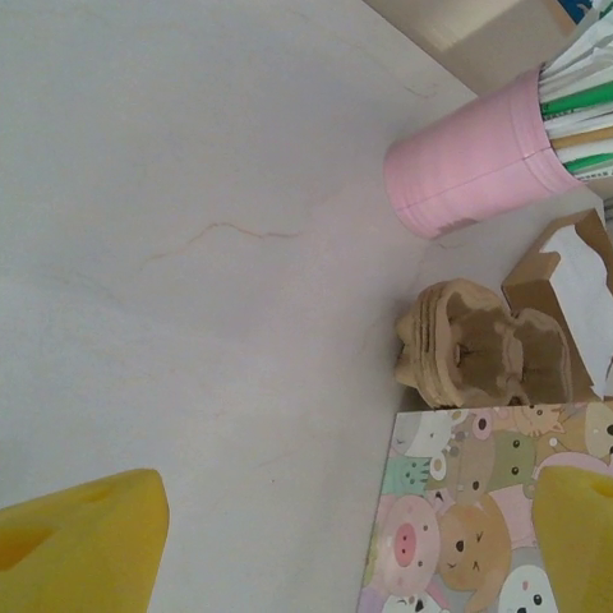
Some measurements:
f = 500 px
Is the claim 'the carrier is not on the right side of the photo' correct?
no
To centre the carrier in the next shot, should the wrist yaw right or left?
right
